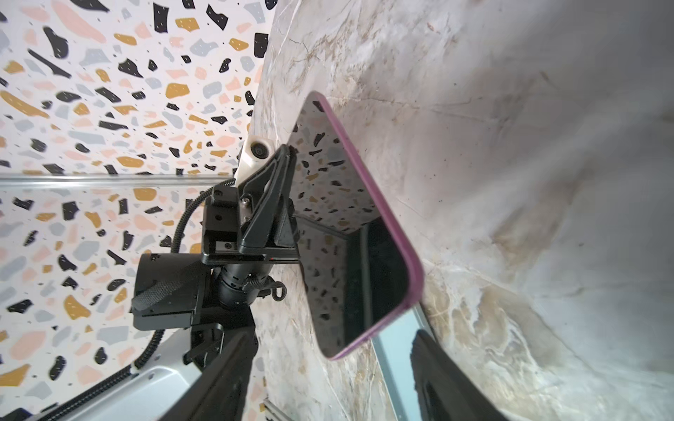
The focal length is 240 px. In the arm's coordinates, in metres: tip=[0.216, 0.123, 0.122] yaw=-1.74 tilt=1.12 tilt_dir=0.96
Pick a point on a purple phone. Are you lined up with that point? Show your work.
Purple phone: pixel (359, 260)
Where the gripper would land, going straight down: (350, 336)
Gap right in the picture ≈ -0.001 m
Gap up in the picture ≈ 0.029 m
Picture right, in the arm's axes = (cos(yaw), sin(yaw)) = (cos(-1.74), sin(-1.74)) = (-0.168, -0.986)
Picture up, in the arm's axes = (-sin(yaw), cos(yaw)) = (0.986, -0.168)
Move = gap right × picture right + gap up × picture up = -0.001 × (-0.168, -0.986) + 0.029 × (0.986, -0.168) = (0.029, -0.004) m
New position = tip + move = (0.216, 0.123) + (0.029, -0.004) = (0.245, 0.119) m
Distance to move = √(0.029² + (-0.004)²) = 0.029 m
Lined up (within 0.02 m)? 0.029 ≥ 0.02, so no
